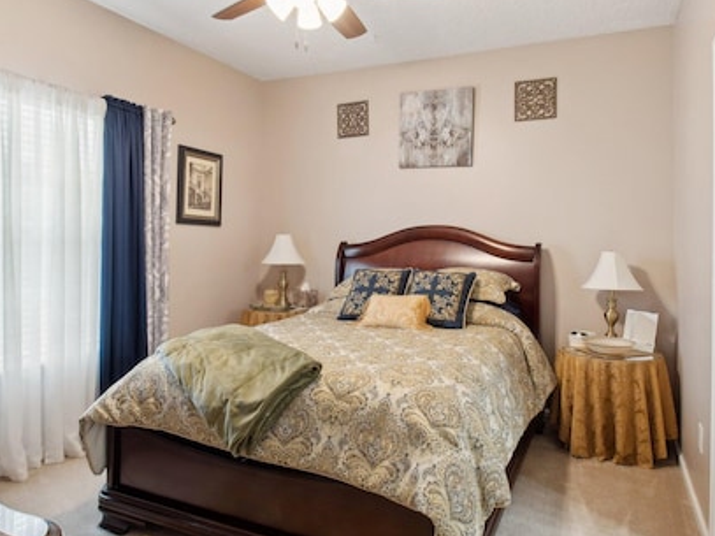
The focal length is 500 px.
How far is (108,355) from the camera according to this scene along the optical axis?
3.30m

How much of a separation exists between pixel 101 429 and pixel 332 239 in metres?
2.47

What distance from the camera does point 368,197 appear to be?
13.7 feet

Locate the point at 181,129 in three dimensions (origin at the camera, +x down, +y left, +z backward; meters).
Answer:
(-1.07, 1.33, -3.87)

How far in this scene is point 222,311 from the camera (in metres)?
4.31

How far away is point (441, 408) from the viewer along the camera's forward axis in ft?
5.69

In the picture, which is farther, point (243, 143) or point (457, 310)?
point (243, 143)

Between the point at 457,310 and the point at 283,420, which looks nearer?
the point at 283,420

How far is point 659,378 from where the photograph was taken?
9.21 feet

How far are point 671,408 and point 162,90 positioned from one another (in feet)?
13.1

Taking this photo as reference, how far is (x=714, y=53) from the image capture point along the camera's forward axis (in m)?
1.88

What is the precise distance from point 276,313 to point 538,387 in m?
2.11

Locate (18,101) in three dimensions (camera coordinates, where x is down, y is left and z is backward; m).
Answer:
(-0.91, 1.83, -2.80)

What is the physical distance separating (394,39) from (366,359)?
250 cm

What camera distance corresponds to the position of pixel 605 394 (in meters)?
2.85

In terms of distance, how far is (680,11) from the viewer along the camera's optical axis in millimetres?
2856

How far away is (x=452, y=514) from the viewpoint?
62.0 inches

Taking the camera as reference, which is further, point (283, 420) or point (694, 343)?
point (694, 343)

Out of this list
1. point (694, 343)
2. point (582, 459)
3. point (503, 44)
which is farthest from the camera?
point (503, 44)

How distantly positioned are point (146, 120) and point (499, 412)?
294 centimetres

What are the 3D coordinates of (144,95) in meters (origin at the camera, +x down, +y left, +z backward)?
(-1.21, 1.48, -3.56)

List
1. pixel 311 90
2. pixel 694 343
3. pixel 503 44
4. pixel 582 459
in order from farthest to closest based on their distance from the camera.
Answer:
pixel 311 90, pixel 503 44, pixel 582 459, pixel 694 343

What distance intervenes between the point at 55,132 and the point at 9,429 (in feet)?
5.44
